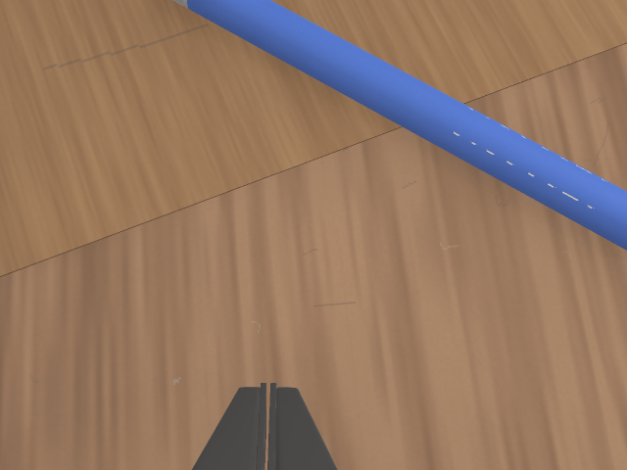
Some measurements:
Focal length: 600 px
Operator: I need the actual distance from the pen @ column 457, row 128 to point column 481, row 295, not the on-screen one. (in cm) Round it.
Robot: ~3 cm
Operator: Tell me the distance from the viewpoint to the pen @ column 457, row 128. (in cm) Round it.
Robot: ~13 cm
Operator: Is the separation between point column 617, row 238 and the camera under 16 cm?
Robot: yes
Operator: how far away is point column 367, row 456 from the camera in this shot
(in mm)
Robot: ~117 mm
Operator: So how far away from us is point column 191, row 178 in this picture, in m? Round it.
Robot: ~0.13 m
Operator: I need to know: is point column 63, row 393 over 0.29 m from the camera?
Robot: no
